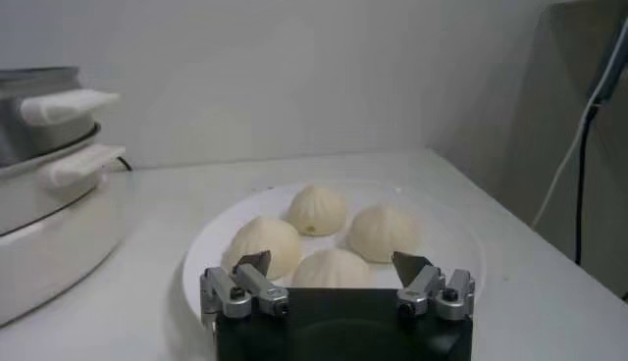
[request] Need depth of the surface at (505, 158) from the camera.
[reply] Looks like 74.7 centimeters.
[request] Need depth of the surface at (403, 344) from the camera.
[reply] Looks like 12.6 centimeters.
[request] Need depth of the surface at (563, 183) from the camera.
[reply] Looks like 74.9 centimeters.
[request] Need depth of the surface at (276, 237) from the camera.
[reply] Looks like 33.6 centimeters.
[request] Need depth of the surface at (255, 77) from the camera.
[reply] Looks like 62.7 centimeters.
